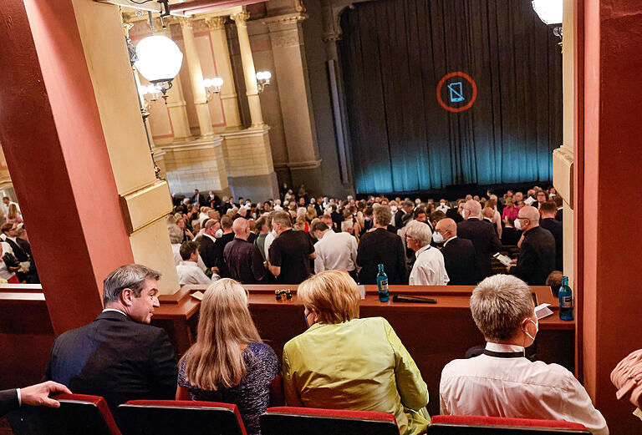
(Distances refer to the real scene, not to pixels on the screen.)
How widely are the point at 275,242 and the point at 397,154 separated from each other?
420 inches

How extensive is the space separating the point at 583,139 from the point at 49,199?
2.67 m

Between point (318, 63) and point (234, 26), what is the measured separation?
2.48 metres

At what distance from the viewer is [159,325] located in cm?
321

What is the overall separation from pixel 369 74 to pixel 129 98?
39.4 ft

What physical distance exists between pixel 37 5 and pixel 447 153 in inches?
518

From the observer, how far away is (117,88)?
3053 millimetres

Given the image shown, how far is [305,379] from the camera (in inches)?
80.4

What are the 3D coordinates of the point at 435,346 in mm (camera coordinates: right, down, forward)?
(642, 723, 2844)

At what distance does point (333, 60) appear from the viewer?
13.9 meters

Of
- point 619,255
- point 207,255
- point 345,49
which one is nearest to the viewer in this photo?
point 619,255

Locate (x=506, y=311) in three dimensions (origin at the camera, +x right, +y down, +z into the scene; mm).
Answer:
(673, 342, 1842)

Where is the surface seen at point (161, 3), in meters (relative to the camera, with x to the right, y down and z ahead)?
(-1.03, -1.39, 3.30)

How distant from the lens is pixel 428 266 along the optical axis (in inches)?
156

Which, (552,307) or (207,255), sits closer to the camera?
(552,307)

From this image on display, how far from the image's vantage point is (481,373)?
1871 mm

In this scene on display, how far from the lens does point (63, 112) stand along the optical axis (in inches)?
105

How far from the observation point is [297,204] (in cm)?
1186

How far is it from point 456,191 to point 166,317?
501 inches

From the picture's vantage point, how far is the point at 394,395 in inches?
81.6

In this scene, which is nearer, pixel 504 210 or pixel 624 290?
pixel 624 290

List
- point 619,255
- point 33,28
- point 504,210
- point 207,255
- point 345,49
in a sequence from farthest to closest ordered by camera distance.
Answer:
point 345,49
point 504,210
point 207,255
point 33,28
point 619,255

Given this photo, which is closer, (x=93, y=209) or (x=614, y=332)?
(x=614, y=332)
